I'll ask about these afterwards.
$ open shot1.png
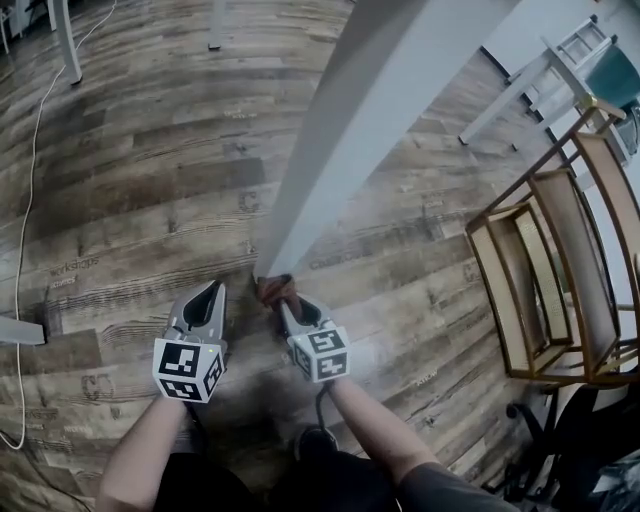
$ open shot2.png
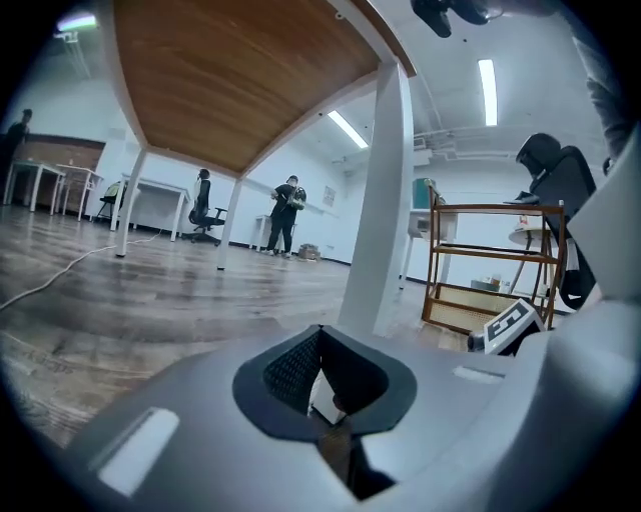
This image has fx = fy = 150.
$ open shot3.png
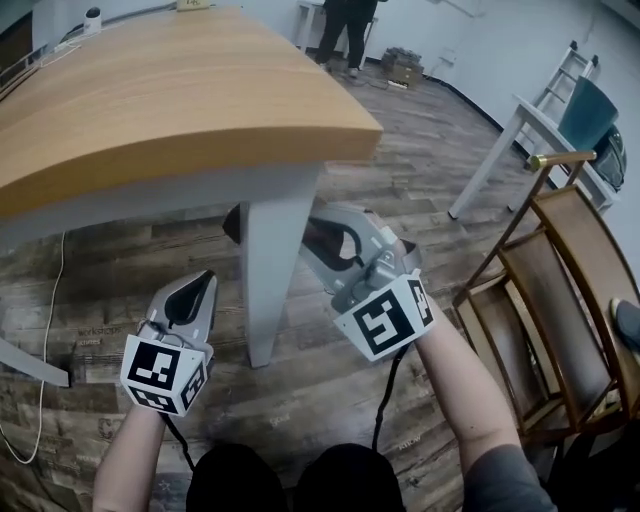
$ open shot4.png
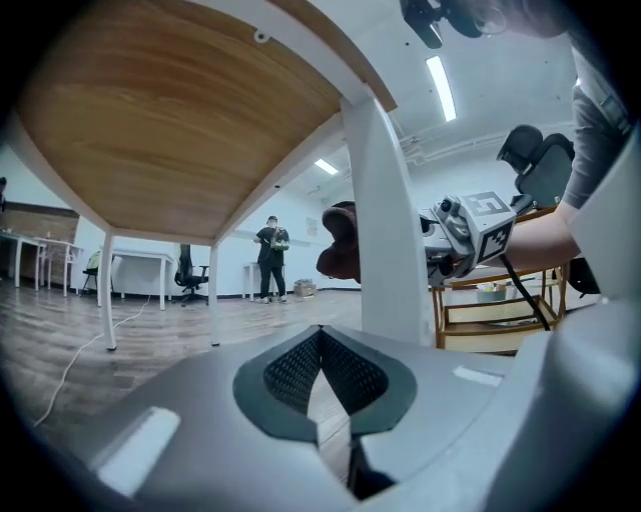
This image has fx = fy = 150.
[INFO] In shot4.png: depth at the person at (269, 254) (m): 2.602
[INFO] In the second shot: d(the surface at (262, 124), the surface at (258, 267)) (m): 1.174
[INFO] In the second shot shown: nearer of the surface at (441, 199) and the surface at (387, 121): surface at (387, 121)
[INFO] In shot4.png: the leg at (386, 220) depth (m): 0.121
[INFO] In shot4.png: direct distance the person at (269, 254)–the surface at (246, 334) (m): 1.696
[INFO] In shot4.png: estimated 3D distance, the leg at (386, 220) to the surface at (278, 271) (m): 2.796
